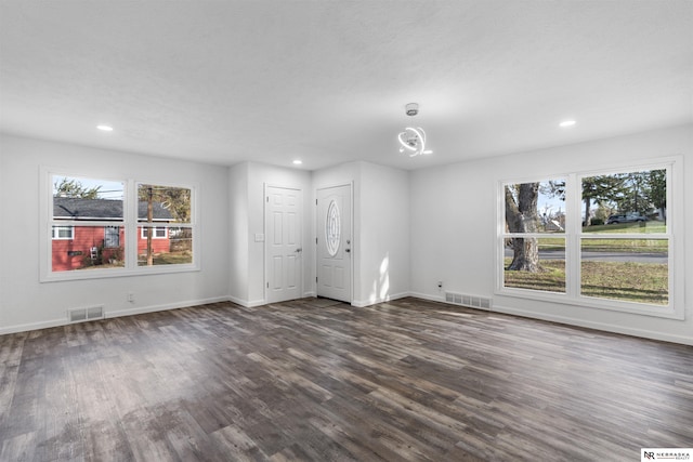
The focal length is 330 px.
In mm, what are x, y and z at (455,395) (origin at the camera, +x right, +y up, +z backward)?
(866, -1309, -2607)

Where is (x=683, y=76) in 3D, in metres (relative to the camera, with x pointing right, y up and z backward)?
(2.72, 1.25, -2.64)

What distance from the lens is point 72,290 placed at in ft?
15.3

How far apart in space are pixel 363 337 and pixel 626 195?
3.97 meters

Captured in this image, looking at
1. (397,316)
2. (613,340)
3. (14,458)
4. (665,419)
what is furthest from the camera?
(397,316)

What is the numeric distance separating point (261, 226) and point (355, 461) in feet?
14.9

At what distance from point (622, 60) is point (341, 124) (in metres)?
2.51

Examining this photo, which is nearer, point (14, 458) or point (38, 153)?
point (14, 458)

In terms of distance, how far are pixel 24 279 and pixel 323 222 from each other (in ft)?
14.5

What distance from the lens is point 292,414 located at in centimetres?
236

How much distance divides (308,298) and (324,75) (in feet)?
15.2

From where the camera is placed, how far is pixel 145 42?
2.18m

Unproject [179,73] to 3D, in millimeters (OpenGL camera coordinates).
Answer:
(-1322, 1249, -2590)

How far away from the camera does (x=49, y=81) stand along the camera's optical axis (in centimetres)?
270

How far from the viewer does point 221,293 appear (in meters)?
6.17

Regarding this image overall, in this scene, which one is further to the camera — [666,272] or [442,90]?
[666,272]

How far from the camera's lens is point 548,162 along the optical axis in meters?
4.88

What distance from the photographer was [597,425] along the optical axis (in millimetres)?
2199

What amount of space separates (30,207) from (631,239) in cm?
796

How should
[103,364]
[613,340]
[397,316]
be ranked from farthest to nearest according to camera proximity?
[397,316] → [613,340] → [103,364]

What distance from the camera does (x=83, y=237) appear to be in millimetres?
4797

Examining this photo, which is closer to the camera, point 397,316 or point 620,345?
point 620,345

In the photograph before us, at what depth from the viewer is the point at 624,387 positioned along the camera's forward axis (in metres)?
2.72
